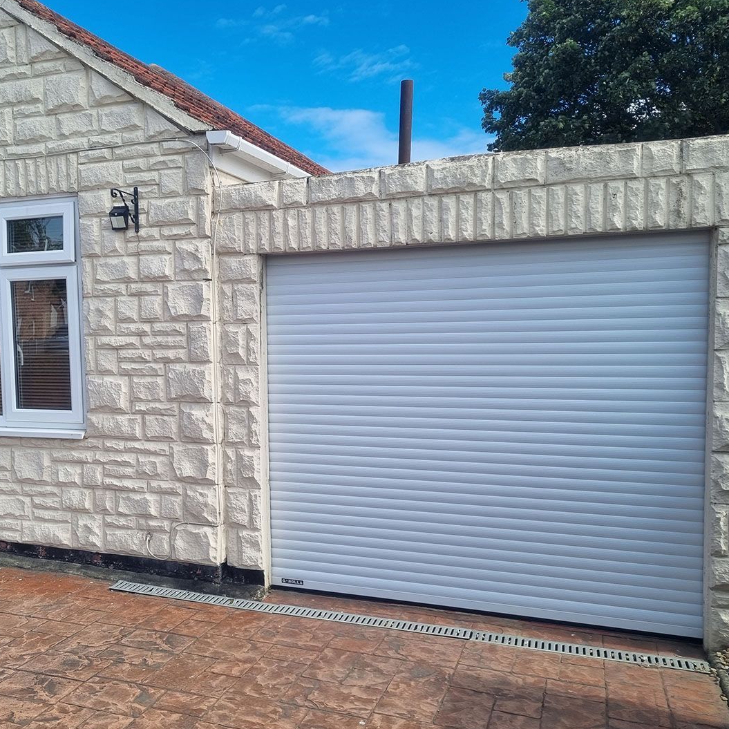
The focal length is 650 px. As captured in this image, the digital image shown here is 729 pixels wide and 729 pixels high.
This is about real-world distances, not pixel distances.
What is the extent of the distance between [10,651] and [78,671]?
0.63 metres

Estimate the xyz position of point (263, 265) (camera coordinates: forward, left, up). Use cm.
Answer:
(514, 80, 78)

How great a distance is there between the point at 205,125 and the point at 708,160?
3530 millimetres

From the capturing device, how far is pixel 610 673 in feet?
12.9

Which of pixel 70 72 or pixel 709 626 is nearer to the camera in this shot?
pixel 709 626

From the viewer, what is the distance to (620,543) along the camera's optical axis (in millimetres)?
4420

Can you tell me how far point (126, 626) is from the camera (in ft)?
15.3

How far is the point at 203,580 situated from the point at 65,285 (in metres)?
2.77

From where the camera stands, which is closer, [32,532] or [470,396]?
[470,396]

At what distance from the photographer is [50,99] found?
18.1 feet

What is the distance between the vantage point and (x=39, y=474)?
5722 millimetres

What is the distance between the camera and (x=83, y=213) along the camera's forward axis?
5446mm

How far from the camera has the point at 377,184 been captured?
4720 millimetres

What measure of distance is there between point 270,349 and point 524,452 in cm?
212

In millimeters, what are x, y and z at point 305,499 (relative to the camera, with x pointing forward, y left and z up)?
(5190, 468, -1080)

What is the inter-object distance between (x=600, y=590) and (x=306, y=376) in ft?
8.64

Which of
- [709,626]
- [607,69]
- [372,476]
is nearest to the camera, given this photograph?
[709,626]

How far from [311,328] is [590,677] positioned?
120 inches

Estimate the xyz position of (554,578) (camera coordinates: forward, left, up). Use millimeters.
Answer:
(4564, -1331, -1501)

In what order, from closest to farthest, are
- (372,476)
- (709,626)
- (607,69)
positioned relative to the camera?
(709,626)
(372,476)
(607,69)

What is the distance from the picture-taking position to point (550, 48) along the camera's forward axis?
569 inches

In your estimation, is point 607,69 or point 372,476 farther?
point 607,69

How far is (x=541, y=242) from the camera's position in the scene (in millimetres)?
4506
